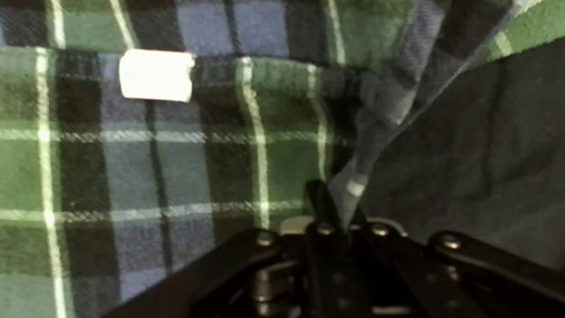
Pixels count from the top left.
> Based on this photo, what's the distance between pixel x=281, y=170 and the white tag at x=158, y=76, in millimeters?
~58 millimeters
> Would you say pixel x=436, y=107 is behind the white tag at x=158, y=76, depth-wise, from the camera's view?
yes
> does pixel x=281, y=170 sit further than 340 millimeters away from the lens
no
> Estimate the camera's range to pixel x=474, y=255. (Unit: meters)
~0.117 meters
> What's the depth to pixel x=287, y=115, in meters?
~0.160 meters
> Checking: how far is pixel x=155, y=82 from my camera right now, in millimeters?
~153 millimeters
